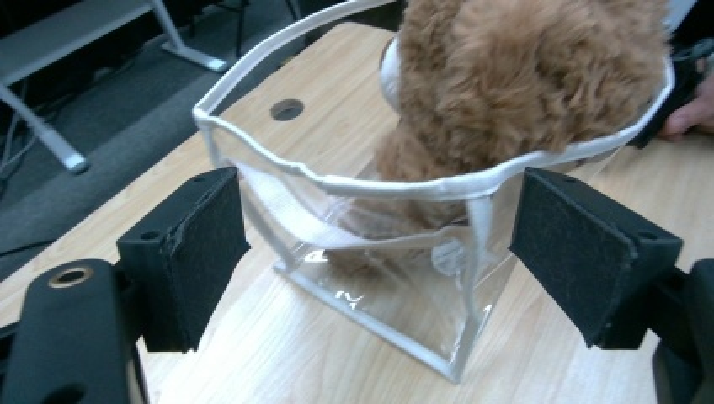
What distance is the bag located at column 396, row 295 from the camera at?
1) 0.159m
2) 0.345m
2

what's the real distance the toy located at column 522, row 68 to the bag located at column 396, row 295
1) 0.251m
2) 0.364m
1

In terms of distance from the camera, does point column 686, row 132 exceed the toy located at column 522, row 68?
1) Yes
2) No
1

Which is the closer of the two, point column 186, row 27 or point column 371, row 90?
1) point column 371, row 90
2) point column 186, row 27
1

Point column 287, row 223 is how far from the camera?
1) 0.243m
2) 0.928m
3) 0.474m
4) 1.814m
1

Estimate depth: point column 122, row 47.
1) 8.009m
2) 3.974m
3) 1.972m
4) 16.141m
3

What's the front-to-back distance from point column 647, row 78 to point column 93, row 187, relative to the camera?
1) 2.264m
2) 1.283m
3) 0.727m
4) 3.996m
2

